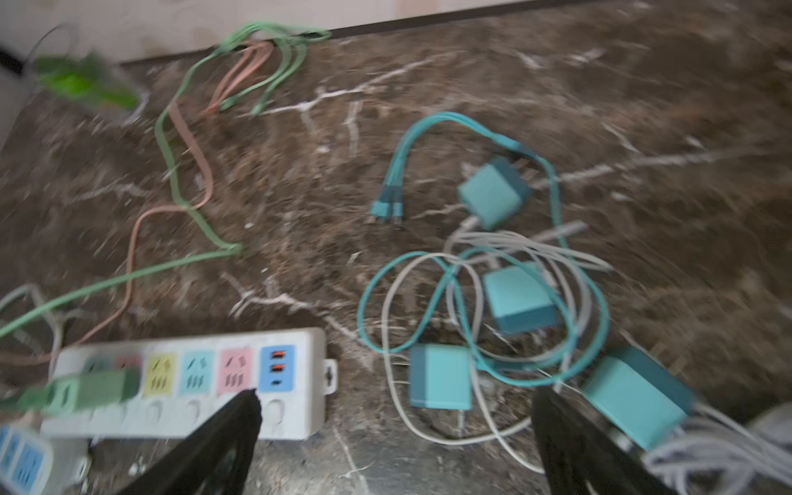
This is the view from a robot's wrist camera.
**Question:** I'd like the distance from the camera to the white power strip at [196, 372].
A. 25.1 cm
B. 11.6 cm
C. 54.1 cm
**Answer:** A

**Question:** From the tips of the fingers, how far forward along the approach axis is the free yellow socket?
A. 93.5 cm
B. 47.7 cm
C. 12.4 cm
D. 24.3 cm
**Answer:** C

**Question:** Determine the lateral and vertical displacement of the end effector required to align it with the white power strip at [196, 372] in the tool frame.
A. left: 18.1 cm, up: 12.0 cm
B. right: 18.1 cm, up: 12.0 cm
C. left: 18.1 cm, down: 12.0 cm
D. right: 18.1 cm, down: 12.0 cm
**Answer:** C

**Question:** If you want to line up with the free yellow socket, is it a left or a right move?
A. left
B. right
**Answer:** A

